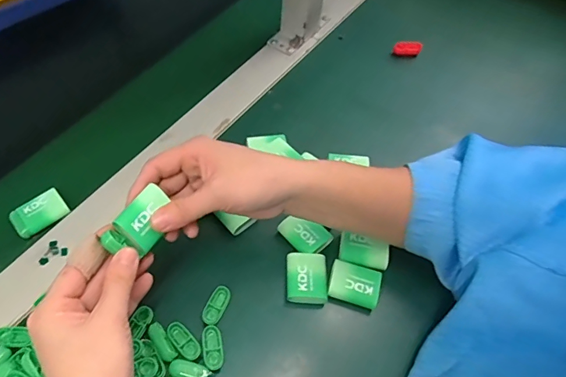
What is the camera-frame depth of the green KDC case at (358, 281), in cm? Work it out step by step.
Edge pixels: (330, 277), (380, 292)
Actual span parallel to the image plane ≈ 4.6 cm
Span in the image = √((380 - 330)² + (292 - 277)²) = 52 px
Focal length ≈ 430 px
Depth = focal length × actual span / span in the image = 430 × 4.6 / 52 = 38.0 cm
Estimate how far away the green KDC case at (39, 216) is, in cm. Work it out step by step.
Edge pixels: (14, 229), (63, 198)
Actual span parallel to the image plane ≈ 5.6 cm
Span in the image = √((63 - 14)² + (229 - 198)²) = 58 px
Depth = focal length × actual span / span in the image = 430 × 5.6 / 58 = 41.5 cm
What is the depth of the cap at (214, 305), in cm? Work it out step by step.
Edge pixels: (226, 286), (206, 324)
Actual span parallel to the image plane ≈ 3.7 cm
Span in the image = √((226 - 206)² + (324 - 286)²) = 43 px
Depth = focal length × actual span / span in the image = 430 × 3.7 / 43 = 37.0 cm
